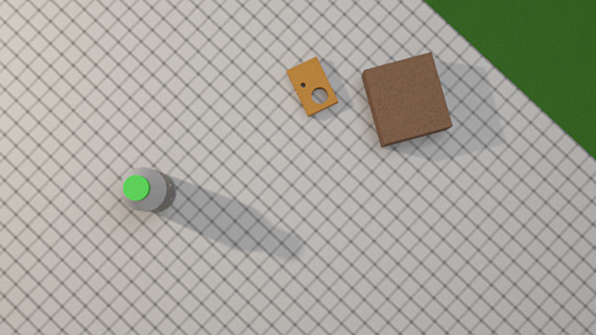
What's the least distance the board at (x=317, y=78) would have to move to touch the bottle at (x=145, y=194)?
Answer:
199 millimeters
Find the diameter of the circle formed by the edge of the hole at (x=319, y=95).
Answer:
22 millimeters
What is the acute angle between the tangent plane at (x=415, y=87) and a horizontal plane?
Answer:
0°
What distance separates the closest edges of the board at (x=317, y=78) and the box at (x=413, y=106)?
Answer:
40 millimeters
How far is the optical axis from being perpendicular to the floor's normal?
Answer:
86°
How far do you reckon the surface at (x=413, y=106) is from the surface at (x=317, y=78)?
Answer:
133 millimeters
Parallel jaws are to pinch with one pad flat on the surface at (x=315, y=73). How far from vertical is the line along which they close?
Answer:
0°
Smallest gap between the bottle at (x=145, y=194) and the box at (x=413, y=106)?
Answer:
278 millimeters
